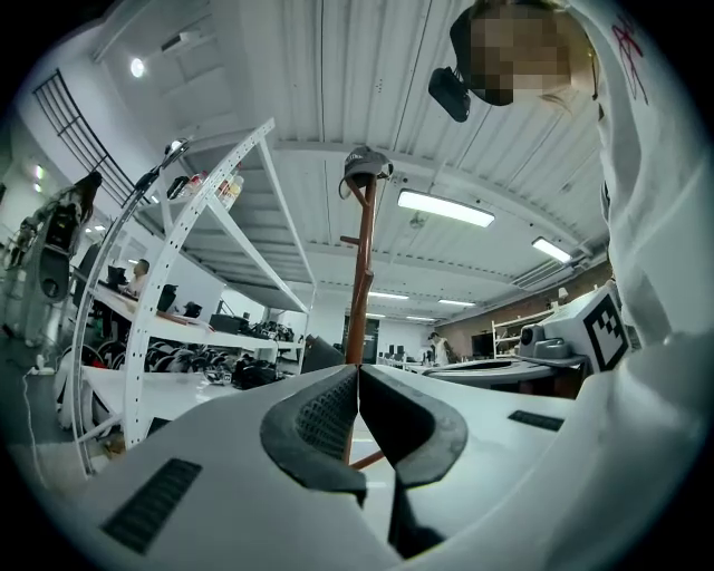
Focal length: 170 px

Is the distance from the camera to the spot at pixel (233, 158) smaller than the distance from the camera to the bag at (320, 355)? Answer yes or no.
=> no
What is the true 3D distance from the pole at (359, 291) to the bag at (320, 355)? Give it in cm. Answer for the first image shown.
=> 13 cm
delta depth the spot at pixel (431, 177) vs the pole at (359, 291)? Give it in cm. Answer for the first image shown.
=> 117 cm
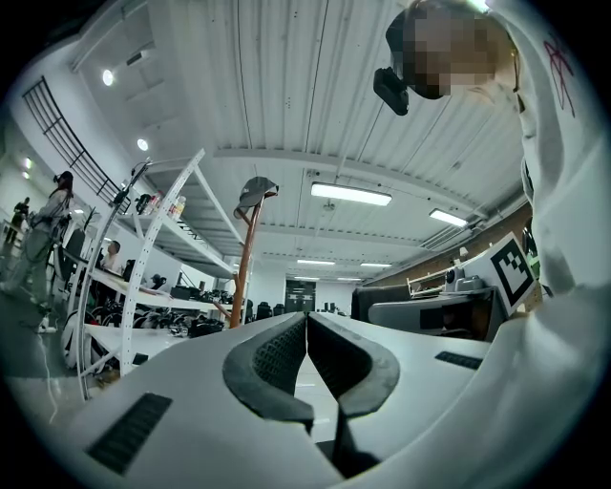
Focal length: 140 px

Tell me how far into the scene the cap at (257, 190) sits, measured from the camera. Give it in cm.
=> 63 cm
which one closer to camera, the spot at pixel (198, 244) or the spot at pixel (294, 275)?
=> the spot at pixel (198, 244)
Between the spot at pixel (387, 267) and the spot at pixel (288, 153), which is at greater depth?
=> the spot at pixel (387, 267)
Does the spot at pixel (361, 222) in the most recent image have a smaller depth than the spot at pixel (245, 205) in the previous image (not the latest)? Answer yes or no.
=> no
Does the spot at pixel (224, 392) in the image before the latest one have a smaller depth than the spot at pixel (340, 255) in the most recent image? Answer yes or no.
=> yes
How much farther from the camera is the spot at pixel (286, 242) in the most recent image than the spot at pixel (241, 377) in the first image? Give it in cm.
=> 294 cm
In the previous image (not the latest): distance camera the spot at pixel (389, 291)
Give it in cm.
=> 446 cm
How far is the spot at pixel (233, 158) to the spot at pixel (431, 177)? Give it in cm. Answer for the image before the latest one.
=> 171 cm
